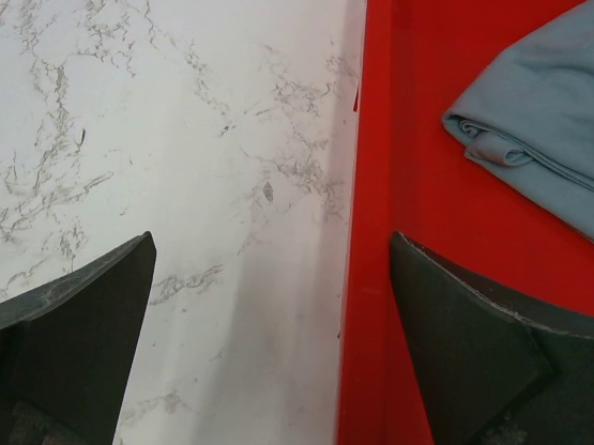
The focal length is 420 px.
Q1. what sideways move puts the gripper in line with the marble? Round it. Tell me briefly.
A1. Laterally, the marble lies away from the gripper tips by 8 centimetres to the left.

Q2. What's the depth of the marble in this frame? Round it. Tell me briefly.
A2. Measured from the camera, the marble is 30 centimetres away.

